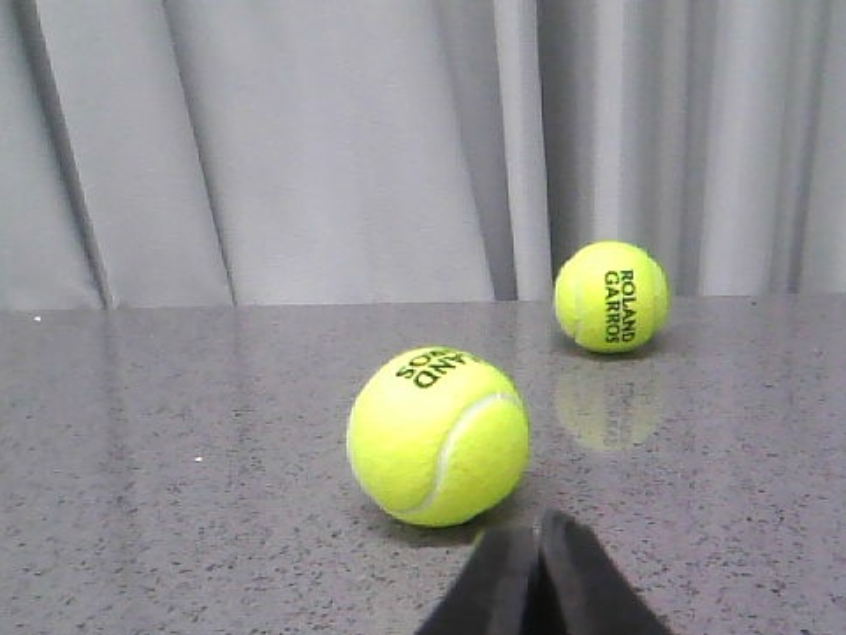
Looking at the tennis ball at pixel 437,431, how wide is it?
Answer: approximately 2.7 inches
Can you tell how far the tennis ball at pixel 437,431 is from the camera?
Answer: approximately 11.9 inches
